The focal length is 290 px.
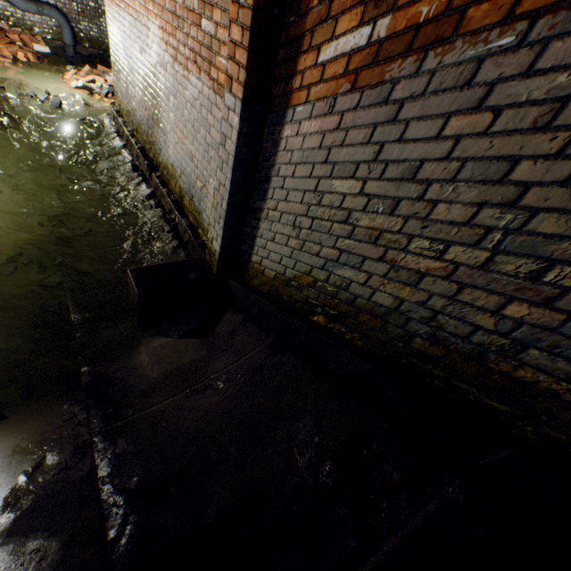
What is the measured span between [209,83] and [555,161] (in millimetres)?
2669

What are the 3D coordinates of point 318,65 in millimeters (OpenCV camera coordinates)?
(179, -1207, 1566)

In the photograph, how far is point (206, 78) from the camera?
2586 millimetres

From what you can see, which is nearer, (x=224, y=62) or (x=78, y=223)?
(x=224, y=62)

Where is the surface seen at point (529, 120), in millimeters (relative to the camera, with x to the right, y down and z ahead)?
(814, -549, 952)

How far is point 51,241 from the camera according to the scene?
3.74 metres

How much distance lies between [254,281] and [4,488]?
206 centimetres

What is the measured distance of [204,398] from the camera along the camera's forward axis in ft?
6.56

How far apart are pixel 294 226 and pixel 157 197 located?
123 inches

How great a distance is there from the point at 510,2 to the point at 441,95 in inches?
11.4

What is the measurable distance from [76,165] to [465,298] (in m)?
5.95

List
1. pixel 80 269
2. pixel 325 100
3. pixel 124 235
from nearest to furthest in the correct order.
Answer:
pixel 325 100, pixel 80 269, pixel 124 235

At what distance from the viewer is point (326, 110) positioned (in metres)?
1.60

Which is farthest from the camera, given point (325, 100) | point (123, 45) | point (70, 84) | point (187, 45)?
point (70, 84)

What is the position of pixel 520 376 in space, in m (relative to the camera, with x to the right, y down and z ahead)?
(0.94, 0.37, 1.14)

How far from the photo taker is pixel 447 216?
1226 millimetres

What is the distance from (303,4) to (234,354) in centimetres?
225

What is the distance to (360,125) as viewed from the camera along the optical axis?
1.45m

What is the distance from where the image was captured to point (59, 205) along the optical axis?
407 cm

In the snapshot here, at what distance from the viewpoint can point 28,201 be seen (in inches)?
163

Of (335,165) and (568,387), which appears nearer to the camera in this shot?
(568,387)

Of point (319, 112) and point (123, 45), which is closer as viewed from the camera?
point (319, 112)

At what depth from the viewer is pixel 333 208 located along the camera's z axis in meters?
1.73
